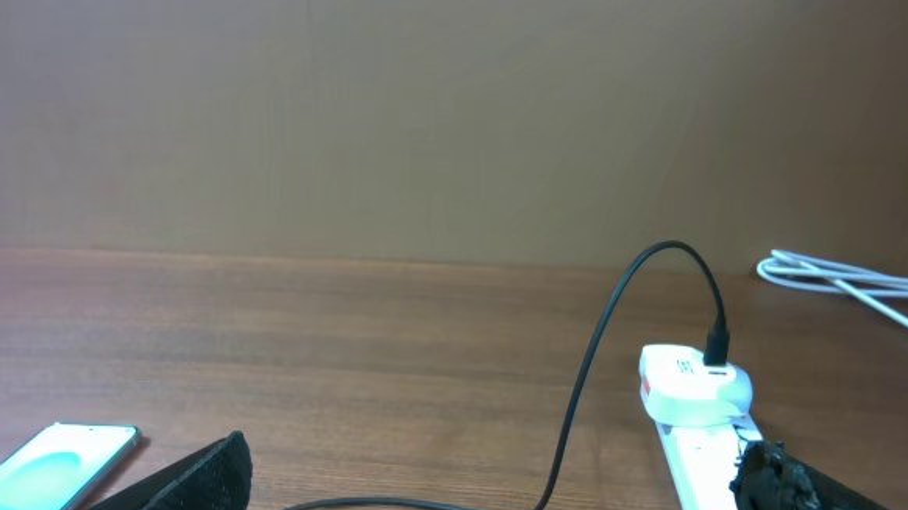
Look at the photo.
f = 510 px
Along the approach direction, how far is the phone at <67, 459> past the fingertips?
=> 17 cm
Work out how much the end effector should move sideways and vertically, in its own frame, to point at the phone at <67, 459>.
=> 28 cm to the left, 17 cm down
